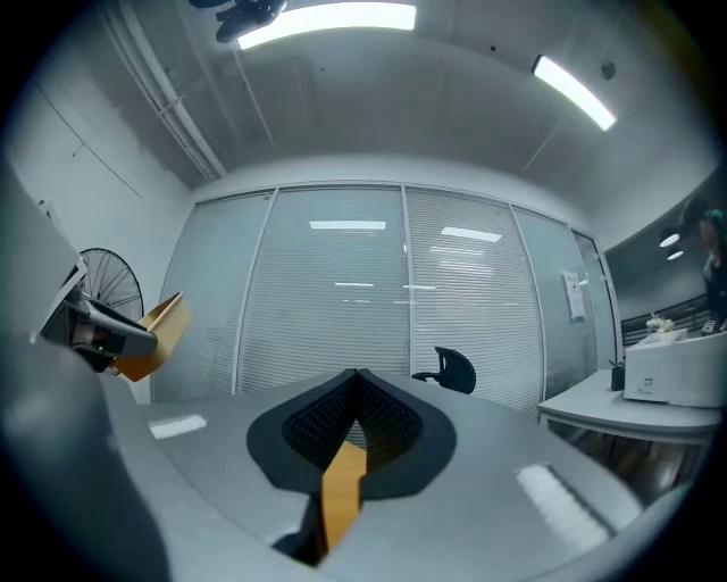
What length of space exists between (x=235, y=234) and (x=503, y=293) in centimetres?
199.3

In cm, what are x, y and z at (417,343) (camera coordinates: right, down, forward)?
(30.0, 29.6, 88.5)

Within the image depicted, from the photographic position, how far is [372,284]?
0.99m

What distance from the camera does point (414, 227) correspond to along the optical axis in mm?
1099

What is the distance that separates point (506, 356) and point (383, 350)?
781 mm

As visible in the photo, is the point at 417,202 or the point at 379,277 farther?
the point at 417,202

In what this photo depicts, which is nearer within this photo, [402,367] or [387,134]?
[402,367]

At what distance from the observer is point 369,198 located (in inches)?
46.81

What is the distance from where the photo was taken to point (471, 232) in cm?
109.2

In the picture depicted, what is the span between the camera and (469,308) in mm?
934

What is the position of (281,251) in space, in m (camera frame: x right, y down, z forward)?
(-0.541, -0.250, 1.075)

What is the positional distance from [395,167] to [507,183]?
1.19 meters

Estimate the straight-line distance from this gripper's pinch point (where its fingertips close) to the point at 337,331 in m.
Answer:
0.84

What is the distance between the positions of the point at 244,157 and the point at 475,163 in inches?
98.32

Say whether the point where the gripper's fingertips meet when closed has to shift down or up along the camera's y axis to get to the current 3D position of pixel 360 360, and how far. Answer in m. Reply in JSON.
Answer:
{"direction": "down", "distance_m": 0.328}

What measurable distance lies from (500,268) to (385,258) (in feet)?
2.70

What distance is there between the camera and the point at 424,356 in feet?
2.84

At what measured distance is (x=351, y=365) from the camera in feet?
2.84

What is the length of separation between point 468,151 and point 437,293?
171.4cm

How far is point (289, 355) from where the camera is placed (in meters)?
0.89

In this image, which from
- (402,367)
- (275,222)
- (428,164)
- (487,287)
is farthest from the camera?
(428,164)

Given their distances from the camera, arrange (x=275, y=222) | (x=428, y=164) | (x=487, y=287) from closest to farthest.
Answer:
(x=487, y=287), (x=275, y=222), (x=428, y=164)

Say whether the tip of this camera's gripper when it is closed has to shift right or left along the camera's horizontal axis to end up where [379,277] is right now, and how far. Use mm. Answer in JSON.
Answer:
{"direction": "right", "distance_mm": 112}

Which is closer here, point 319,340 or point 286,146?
point 319,340

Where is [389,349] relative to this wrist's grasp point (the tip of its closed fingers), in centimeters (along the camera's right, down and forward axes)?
(15.1, 27.0, 78.0)

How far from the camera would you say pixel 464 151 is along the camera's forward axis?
1379 millimetres

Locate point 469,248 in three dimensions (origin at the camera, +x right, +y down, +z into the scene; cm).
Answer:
(73.8, -28.0, 105.3)
